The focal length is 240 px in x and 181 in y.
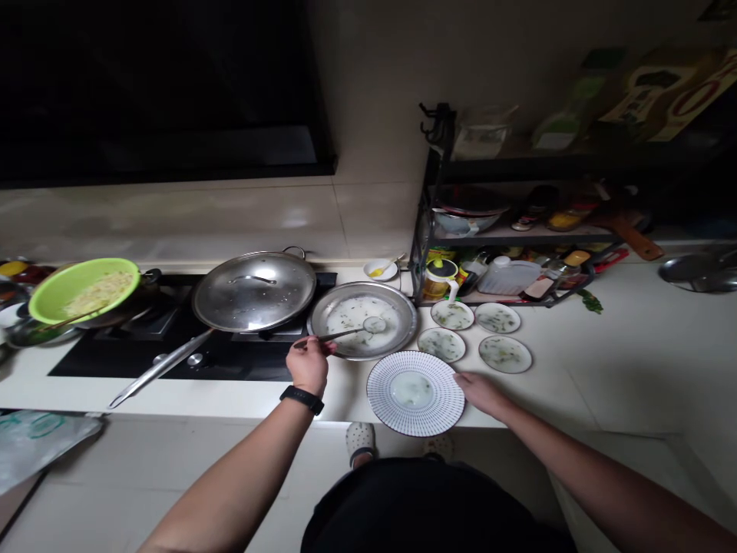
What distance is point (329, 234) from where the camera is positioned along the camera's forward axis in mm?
835

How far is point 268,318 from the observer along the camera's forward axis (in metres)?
0.558

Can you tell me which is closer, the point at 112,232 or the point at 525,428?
the point at 525,428

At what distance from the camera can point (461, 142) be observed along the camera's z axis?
37.3 centimetres

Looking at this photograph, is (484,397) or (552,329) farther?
(552,329)

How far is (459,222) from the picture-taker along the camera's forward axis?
0.502m

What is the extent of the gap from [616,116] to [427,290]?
531mm

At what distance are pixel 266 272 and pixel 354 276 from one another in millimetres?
290

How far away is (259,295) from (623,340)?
977mm

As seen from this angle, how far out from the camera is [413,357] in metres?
0.580

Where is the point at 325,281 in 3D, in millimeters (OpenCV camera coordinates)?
(-153, 21, 839)

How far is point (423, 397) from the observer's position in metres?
0.549

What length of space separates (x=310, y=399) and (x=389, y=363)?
0.237m

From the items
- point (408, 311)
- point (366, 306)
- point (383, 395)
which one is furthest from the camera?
point (366, 306)

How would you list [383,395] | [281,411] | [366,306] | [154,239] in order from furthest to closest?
[154,239]
[366,306]
[383,395]
[281,411]

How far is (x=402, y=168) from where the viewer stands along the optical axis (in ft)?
1.652

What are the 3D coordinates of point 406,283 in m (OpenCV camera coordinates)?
(0.128, 0.032, 0.804)

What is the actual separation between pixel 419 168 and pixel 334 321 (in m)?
0.559

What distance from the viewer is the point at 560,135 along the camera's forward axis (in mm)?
388

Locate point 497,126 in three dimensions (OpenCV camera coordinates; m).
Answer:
(0.189, -0.290, 0.349)

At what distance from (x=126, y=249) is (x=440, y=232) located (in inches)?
46.34

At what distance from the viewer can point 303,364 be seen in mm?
419

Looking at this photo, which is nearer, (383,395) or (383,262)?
(383,395)
